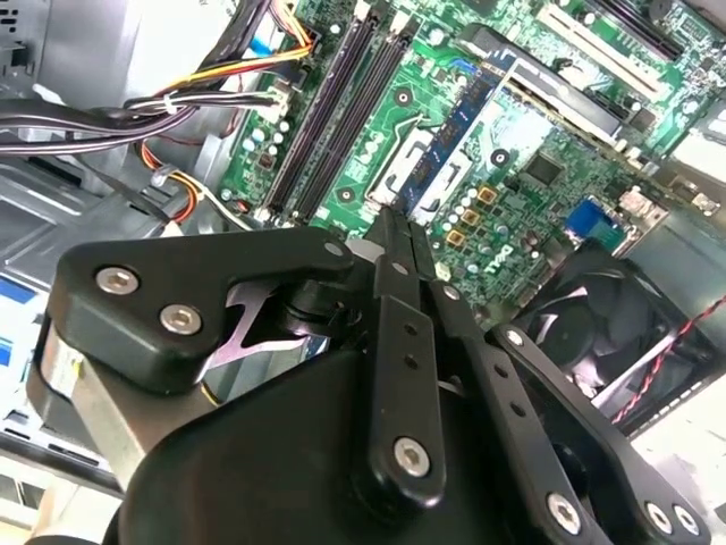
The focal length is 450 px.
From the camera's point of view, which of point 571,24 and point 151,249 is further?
point 571,24

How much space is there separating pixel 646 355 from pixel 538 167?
0.485ft

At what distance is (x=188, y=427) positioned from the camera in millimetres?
61

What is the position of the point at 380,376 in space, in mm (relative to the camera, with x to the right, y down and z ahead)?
(3, 18, 75)

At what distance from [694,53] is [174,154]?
338mm

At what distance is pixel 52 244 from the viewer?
0.212 m

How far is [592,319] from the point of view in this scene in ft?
0.776

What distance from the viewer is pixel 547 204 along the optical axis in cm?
31.1

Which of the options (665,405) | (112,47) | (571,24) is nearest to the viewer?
(665,405)

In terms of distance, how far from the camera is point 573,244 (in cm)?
31.9

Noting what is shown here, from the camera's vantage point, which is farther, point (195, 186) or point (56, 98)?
point (195, 186)

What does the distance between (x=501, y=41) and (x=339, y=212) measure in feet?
0.516

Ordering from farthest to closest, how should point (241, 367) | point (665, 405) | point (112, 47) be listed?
point (241, 367), point (112, 47), point (665, 405)

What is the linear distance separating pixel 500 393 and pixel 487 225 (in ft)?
0.819

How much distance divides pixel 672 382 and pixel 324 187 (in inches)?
8.77

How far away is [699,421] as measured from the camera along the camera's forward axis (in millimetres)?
189

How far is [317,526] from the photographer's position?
0.183 ft

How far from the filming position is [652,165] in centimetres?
22.6

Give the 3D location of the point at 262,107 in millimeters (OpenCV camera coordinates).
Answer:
(-57, -93, 258)

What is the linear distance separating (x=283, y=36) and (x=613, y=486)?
277 mm

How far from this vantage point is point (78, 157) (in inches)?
9.38

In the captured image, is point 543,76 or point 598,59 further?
point 598,59

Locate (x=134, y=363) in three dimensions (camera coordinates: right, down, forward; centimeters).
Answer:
(-3.5, 1.5, 6.8)
